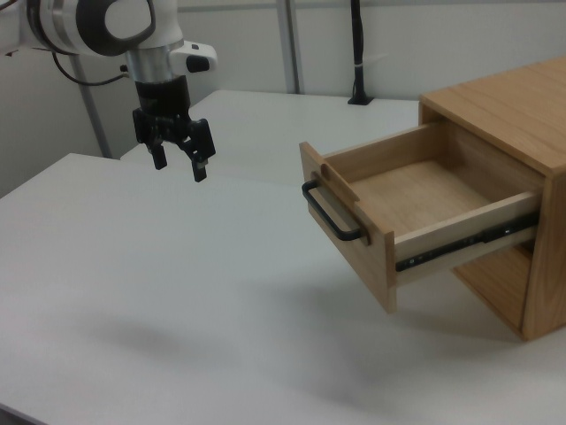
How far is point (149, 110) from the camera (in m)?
0.796
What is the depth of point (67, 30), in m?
0.651
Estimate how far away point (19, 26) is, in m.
0.684
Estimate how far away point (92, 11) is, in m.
0.634
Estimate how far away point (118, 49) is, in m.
0.674
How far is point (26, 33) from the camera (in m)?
0.693
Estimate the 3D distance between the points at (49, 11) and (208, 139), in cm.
27.1
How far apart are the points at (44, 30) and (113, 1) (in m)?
0.106
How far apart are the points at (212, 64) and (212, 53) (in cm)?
1.6
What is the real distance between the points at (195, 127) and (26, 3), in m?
0.265
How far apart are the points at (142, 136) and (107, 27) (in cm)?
25.7
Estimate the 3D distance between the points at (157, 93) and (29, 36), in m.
0.177
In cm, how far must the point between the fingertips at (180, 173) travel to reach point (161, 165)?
4.4
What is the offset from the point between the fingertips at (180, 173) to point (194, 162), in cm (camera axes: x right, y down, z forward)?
3.0, -1.3, -5.1
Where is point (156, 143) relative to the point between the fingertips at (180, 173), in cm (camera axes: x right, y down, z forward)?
-4.1, -4.8, -0.1
